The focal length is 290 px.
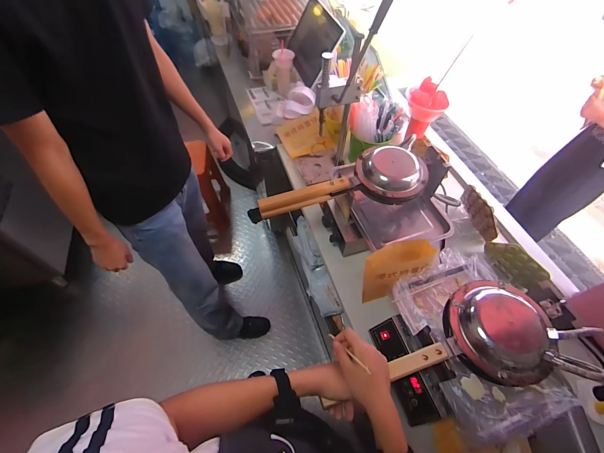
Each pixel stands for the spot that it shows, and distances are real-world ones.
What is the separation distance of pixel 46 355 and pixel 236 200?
4.229 ft

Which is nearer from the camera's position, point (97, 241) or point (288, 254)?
point (97, 241)

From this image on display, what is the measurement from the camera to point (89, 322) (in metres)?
1.582

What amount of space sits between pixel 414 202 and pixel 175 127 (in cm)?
75.0

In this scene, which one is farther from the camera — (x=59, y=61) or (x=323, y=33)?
(x=323, y=33)

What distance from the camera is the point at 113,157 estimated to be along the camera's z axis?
2.264ft

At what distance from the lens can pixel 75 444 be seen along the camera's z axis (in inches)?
8.66

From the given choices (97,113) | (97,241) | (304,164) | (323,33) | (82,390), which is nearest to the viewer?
(97,113)

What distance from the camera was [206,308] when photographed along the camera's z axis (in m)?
1.173

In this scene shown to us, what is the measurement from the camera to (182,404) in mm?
392

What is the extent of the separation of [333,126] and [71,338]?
168.7cm

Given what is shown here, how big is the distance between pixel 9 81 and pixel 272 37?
1.127 m

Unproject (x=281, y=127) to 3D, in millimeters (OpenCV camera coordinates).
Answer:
(-80, -392, 1163)

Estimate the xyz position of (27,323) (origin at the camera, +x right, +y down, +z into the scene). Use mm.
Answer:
(-1386, 492, 1487)

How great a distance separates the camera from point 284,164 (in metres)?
1.139

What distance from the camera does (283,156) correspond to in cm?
115.8

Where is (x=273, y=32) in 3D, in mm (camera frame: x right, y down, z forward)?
(-131, -886, 1343)

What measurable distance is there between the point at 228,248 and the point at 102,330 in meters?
0.780

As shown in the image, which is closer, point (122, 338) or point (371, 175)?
point (371, 175)

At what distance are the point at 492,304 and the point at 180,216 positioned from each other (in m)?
0.837

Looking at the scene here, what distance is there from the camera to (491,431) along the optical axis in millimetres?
563

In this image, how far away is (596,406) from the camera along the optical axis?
659mm

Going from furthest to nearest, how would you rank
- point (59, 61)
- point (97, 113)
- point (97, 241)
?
point (97, 241) → point (97, 113) → point (59, 61)
